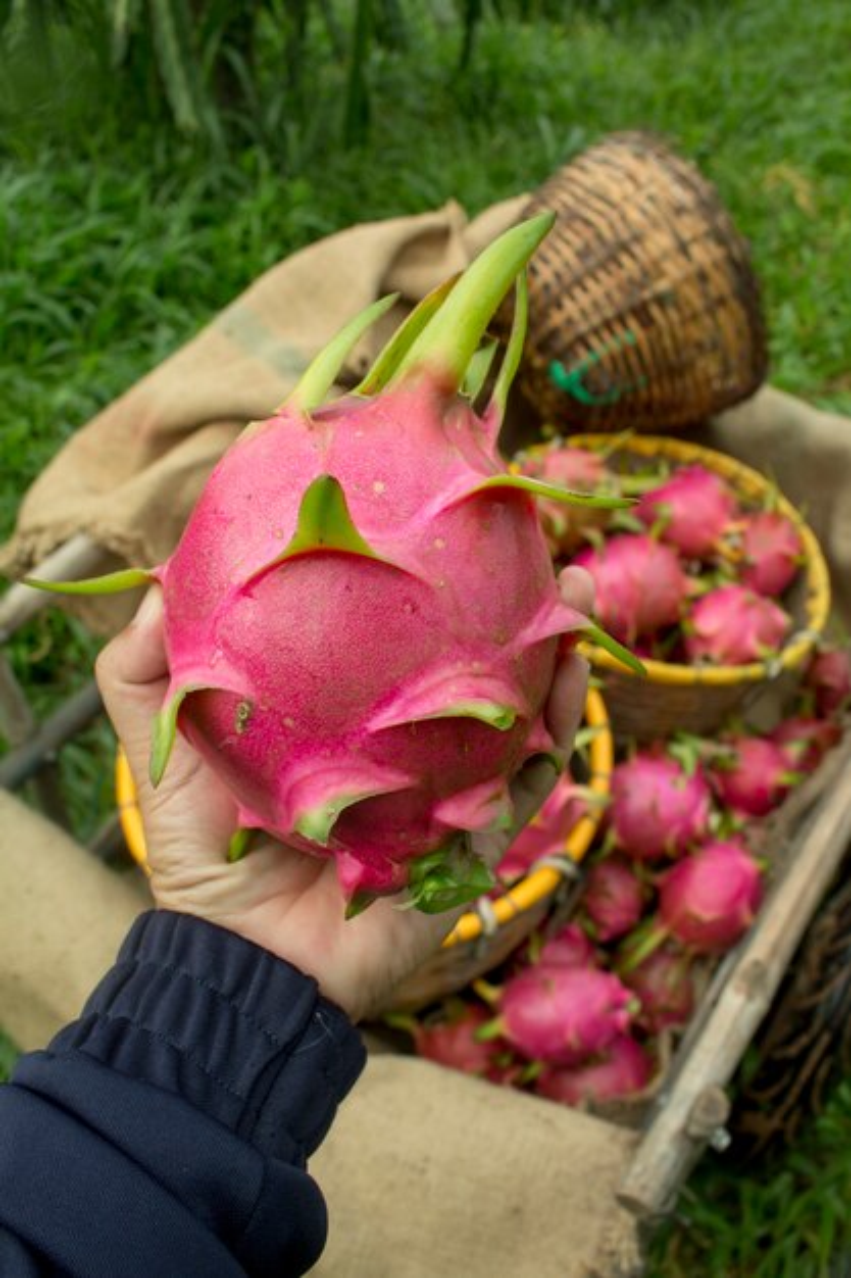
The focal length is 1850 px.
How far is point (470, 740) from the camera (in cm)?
55.7
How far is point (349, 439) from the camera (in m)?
0.557
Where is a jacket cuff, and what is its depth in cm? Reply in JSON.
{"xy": [223, 1034], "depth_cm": 62.5}
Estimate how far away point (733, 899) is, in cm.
83.8
